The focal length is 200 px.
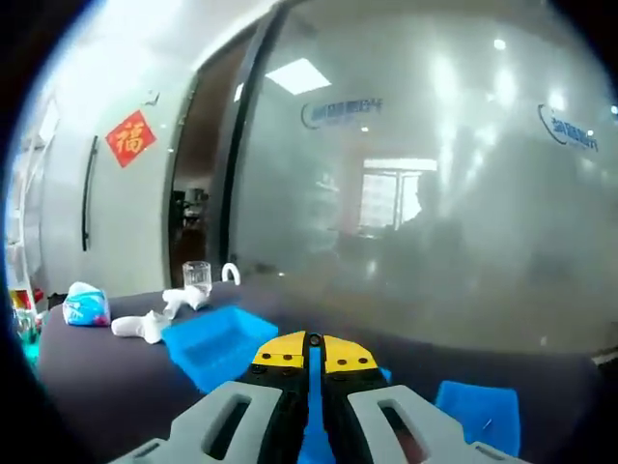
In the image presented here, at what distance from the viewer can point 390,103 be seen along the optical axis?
378 mm

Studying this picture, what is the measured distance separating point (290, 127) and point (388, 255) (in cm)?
46.0

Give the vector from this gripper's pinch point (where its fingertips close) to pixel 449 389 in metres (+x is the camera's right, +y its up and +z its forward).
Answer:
(0.148, -0.130, 0.034)

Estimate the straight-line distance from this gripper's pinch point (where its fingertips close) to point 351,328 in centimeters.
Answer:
33.9

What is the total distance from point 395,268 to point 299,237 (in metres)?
0.263

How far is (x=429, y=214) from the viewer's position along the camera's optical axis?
363 mm

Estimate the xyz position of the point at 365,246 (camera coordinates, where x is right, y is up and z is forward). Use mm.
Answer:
(101, -16, 447)

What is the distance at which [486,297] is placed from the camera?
0.980ft

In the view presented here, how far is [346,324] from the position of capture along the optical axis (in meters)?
0.441

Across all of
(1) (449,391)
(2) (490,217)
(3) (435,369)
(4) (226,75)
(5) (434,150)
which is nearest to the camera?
(1) (449,391)

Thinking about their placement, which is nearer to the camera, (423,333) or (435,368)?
(435,368)

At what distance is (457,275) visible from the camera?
33.7 cm

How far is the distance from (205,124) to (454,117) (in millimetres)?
1265

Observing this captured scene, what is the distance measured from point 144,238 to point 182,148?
2.372ft

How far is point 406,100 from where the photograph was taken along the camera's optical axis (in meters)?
0.356

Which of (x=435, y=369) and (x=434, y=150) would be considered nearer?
(x=435, y=369)

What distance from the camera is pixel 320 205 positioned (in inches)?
19.93

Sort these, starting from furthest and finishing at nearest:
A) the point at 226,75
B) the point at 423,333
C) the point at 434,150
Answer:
the point at 226,75 → the point at 423,333 → the point at 434,150

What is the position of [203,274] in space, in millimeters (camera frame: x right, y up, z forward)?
(-318, -97, 490)

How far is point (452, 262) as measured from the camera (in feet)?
1.122

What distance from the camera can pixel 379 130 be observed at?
40.4 cm

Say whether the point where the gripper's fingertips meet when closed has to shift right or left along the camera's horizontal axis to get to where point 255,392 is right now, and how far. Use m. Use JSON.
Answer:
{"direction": "left", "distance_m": 0.033}

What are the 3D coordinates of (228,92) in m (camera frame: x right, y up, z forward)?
(-0.510, 0.816, 0.841)

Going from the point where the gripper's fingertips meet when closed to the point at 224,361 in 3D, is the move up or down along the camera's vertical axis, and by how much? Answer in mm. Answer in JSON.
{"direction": "down", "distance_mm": 107}

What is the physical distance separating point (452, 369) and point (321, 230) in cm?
43.2

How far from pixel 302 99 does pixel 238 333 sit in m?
0.640

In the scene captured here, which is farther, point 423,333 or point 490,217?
point 423,333
